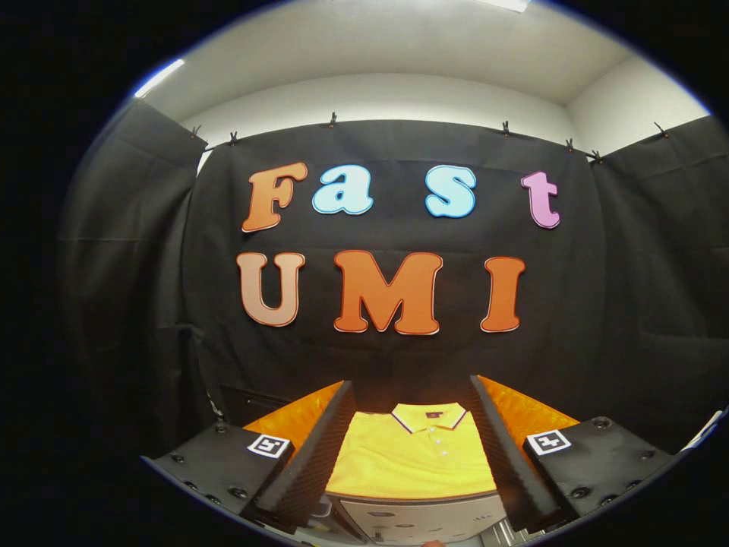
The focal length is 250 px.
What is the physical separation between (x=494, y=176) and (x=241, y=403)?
127.2 cm

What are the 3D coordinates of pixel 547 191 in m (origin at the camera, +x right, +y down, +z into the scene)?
(0.754, -0.424, 0.793)

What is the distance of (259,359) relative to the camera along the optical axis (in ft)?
3.06

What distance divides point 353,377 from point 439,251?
0.61 meters

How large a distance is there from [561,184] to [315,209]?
3.539ft

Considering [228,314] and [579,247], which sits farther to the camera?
[228,314]

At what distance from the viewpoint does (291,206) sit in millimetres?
946

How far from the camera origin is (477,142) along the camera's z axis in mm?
872

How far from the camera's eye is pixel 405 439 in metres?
0.38

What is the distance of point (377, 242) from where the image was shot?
86.3 centimetres

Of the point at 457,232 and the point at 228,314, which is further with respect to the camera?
the point at 228,314

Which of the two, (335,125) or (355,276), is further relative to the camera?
(335,125)

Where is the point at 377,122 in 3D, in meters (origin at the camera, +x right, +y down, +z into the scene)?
(0.020, -0.799, 0.953)

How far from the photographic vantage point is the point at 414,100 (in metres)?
0.99

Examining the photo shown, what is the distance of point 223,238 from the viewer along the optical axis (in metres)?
1.00

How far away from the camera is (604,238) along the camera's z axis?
721mm

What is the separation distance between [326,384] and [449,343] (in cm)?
49.6

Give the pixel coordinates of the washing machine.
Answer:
(421, 518)
